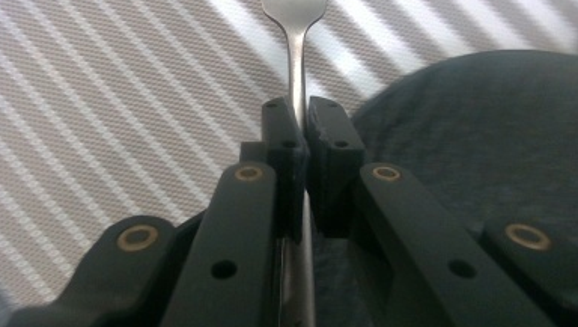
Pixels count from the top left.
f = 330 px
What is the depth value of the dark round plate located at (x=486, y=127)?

The camera is 13.9 centimetres from the dark round plate located at (x=486, y=127).

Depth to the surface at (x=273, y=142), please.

Roughly 8.9 centimetres.

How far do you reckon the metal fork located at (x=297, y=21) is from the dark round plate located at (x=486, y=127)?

About 9.0 centimetres.

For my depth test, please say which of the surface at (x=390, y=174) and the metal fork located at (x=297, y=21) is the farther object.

The metal fork located at (x=297, y=21) is further away.

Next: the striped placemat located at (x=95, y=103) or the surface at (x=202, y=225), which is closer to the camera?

The surface at (x=202, y=225) is nearer the lens.

